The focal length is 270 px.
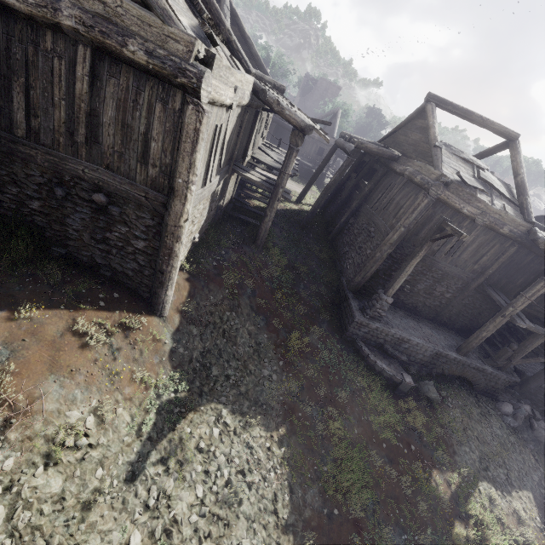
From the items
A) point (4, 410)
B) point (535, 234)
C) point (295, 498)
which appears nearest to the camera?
point (4, 410)

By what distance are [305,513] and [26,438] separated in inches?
244

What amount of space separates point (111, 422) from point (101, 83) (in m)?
6.64

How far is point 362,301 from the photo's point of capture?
12859mm

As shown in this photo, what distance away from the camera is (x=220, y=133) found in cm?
736

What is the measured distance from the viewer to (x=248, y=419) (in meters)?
7.69

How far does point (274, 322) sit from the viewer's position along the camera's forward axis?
413 inches

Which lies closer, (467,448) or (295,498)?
(295,498)

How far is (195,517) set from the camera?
573 cm

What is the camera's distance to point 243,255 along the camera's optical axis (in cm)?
1101

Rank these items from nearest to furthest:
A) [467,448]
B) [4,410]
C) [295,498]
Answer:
[4,410]
[295,498]
[467,448]

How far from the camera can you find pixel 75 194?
6074mm

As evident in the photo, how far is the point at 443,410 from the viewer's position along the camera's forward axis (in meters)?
11.2

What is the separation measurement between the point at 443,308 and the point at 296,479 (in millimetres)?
11103

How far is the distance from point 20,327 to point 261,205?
13.6 meters

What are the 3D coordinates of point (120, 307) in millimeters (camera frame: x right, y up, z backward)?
(-3680, -856, -6598)

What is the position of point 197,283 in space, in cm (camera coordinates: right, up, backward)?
(-234, -36, -855)

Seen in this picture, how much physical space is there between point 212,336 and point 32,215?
5.45 meters

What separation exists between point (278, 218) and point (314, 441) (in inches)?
467

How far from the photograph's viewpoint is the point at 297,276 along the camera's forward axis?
1330cm

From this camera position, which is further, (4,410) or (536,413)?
(536,413)

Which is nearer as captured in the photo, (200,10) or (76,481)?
(76,481)

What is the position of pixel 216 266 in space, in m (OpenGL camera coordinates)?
(-1.97, 0.20, -9.62)
